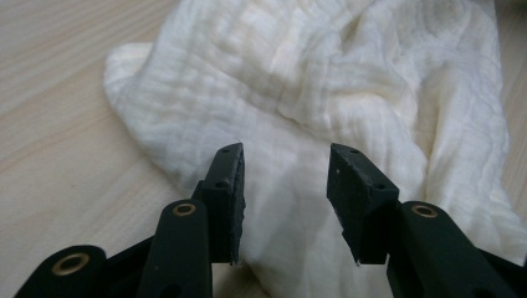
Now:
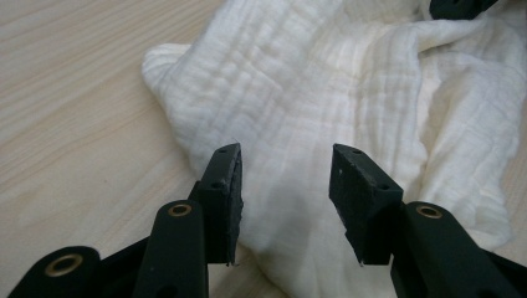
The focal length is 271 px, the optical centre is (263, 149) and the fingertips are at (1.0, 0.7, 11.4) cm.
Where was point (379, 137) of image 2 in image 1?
[368, 141]
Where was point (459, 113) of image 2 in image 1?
[452, 112]
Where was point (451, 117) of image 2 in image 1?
[445, 117]
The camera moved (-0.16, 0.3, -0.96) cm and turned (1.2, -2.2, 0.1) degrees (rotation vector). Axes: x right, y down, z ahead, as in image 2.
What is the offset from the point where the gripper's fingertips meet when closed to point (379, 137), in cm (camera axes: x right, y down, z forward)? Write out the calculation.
Match in image 1: (368, 141)
Lens distortion: small
Without the rotation = (368, 141) rotated by (-1.2, 2.2, -0.1) degrees = (380, 146)
Disparity in y = 146 − 137 = 9 px, too small to triangulate
Estimated depth ≈ 13.7 cm
Right of the camera = (x − centre x) × depth / focal length = (379 − 263) × 13.7 / 271 = 5.9 cm
Down from the camera = (y − centre y) × depth / focal length = (137 − 149) × 13.7 / 271 = -0.6 cm
Offset = (right, down, depth) − fingertips = (5.9, -0.6, 13.7) − (1.0, 0.7, 11.4) = (4.9, -1.3, 2.3) cm
Between the fingers? no
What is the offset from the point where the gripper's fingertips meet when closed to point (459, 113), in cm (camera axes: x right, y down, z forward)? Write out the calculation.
Match in image 1: (452, 112)
Lens distortion: small, but the shift is too small to rely on once the turn is undone
Estimated depth ≈ 13.9 cm
Right of the camera ≈ 10.2 cm
Down from the camera ≈ -1.9 cm
Offset = (right, down, depth) − fingertips = (10.2, -1.9, 13.9) − (1.0, 0.7, 11.4) = (9.2, -2.6, 2.5) cm
Between the fingers? no
